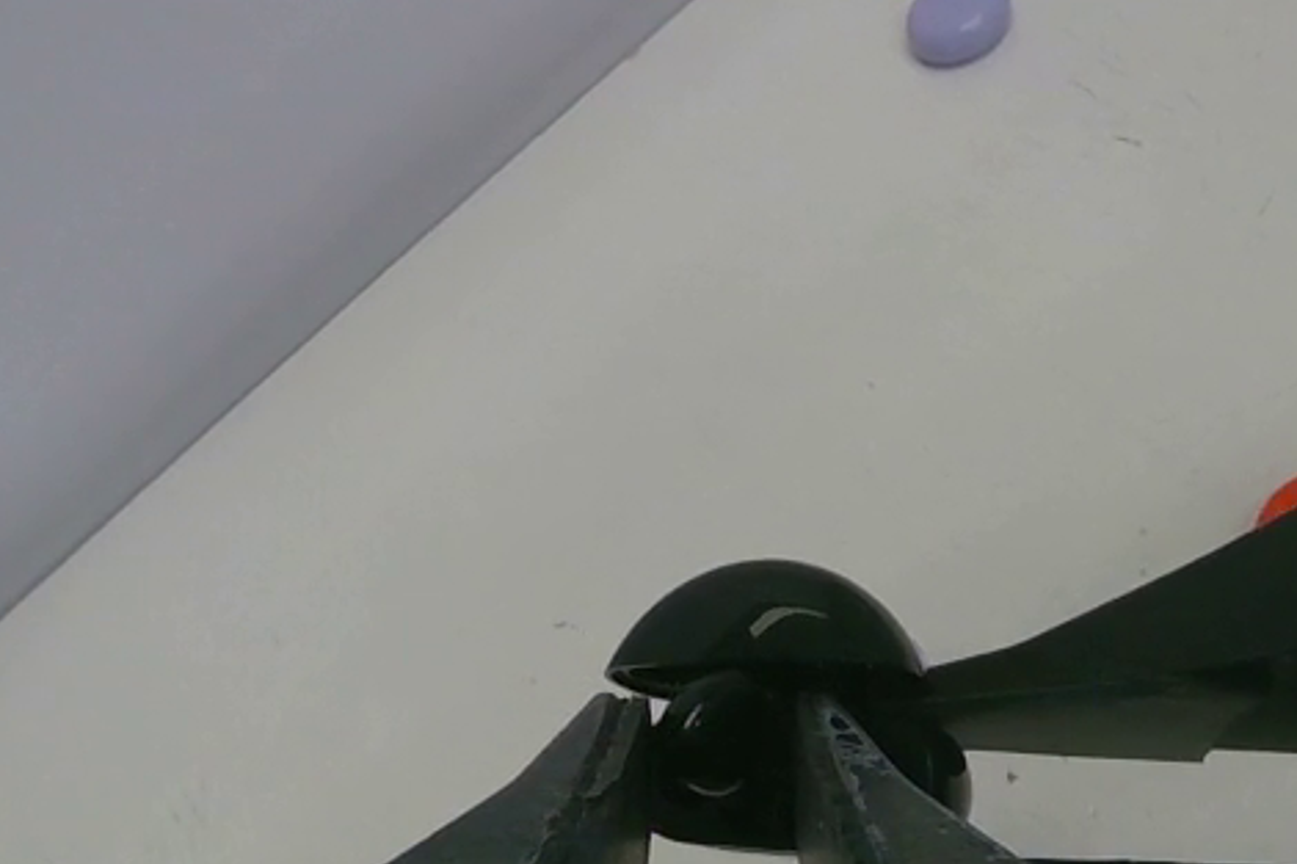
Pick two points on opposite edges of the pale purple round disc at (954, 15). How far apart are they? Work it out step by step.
Real span ≈ 4.7 cm
Opposite edges: (909, 15), (1011, 15)
Apparent span = 1011 − 909 = 102 px
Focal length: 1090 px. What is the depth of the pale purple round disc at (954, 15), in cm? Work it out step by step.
Distance from the camera = focal length × real span / apparent span = 1090 × 4.7 / 102 = 50.2 cm
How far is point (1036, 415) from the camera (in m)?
0.42
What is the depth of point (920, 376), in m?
0.45
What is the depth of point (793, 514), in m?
0.45
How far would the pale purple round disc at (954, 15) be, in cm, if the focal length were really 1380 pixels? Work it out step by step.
Distance from the camera = focal length × real span / apparent span = 1380 × 4.7 / 102 = 63.6 cm
